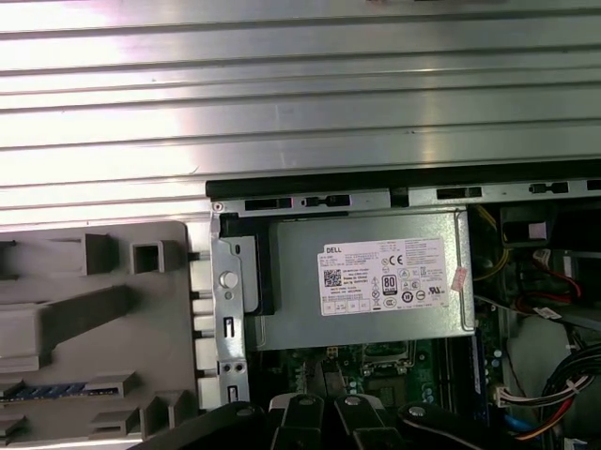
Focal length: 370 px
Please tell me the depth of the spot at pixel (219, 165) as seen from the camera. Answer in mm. About 382 millimetres from the camera.
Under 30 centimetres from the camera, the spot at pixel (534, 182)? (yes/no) yes
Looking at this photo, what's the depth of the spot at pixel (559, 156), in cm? The spot at pixel (559, 156) sits about 39.0 centimetres away.
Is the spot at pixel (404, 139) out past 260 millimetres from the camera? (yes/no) yes
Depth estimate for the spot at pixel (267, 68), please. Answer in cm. Roughly 38.7 centimetres from the viewpoint.
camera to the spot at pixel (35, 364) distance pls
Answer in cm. It's 35.3 centimetres away.
